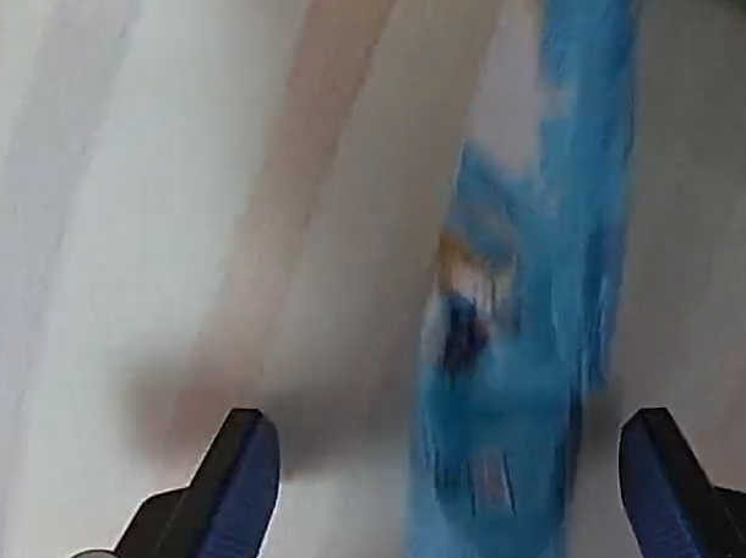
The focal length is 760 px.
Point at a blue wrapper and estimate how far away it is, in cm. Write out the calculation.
Pixel: (521, 409)
Endpoints: (422, 355), (595, 390)
Span in the image = sqrt((595 - 422)**2 + (390 - 355)**2) = 177 px
Physical span ~ 2.4 cm
Distance from the camera = focal length * physical span / span in the image = 760 * 2.4 / 177 = 10.3 cm
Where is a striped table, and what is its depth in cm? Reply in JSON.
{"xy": [12, 66], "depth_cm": 10.2}
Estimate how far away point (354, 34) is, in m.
0.107
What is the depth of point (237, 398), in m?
0.115
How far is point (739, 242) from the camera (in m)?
0.118
